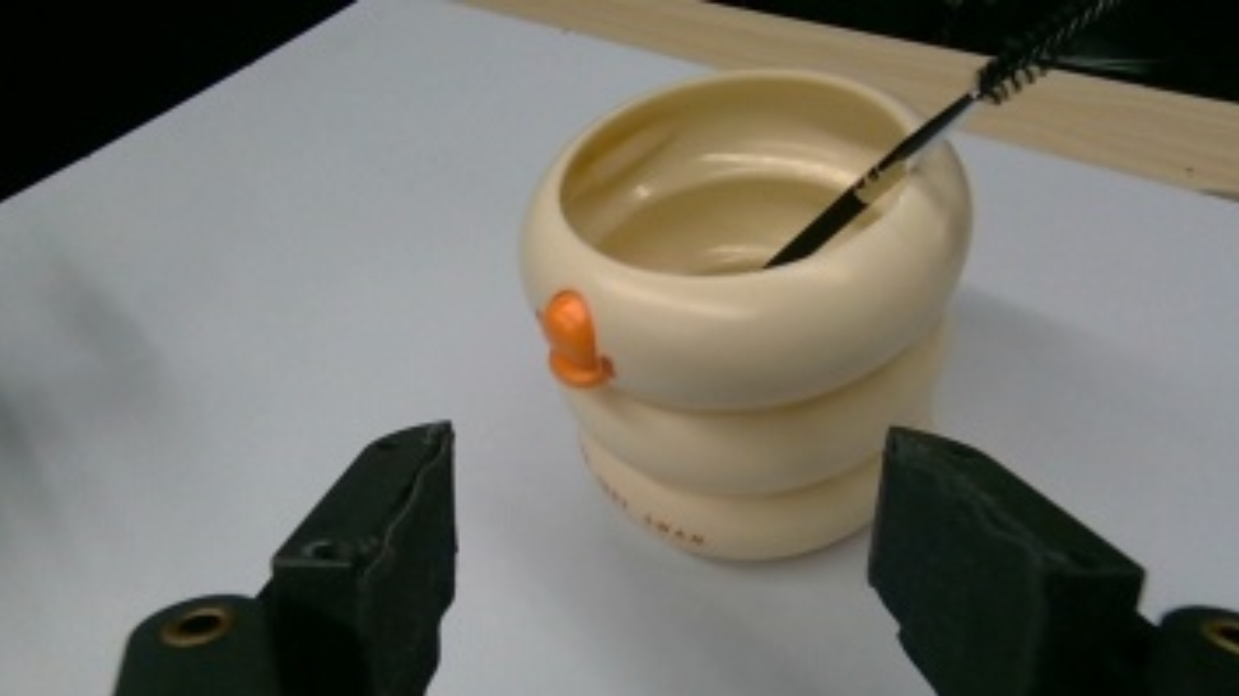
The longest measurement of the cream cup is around 0.127 m.
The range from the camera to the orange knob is 0.161 m.
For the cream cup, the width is 0.089 m.
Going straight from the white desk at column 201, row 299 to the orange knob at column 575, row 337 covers 0.274 m.
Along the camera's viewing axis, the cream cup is 0.151 m out.
